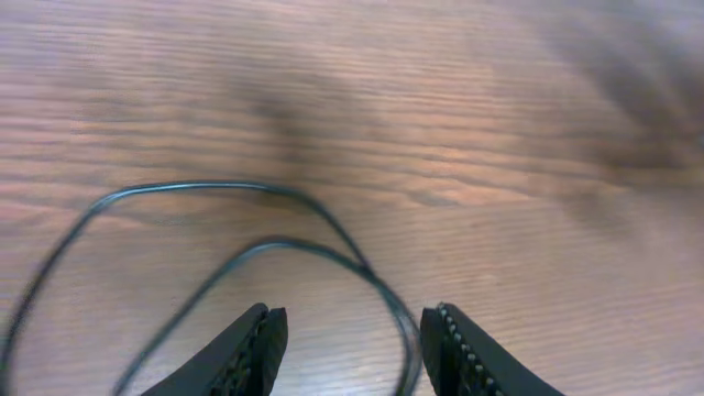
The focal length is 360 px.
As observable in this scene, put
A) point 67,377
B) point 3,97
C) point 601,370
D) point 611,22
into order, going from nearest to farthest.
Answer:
1. point 67,377
2. point 3,97
3. point 601,370
4. point 611,22

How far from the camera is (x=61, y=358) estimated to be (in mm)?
182

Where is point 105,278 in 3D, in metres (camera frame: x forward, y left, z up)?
(0.197, 0.139, -0.045)

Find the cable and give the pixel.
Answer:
(372, 275)

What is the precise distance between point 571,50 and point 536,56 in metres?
0.04

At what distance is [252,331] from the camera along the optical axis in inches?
2.96

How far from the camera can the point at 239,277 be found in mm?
212

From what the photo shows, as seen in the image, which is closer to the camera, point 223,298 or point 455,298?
point 223,298

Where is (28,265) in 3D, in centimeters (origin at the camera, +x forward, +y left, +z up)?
(19.1, 17.6, -3.6)

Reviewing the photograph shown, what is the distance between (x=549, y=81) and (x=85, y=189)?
0.36 meters

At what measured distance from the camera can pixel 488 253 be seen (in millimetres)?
252

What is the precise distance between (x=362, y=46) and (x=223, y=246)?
0.18m

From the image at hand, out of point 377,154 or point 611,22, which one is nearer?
point 377,154

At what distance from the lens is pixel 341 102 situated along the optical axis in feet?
0.86

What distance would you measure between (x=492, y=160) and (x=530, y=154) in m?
0.04

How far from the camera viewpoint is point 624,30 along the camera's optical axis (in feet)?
1.18

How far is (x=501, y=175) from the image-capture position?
27.4 centimetres

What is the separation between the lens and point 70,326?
18.7cm
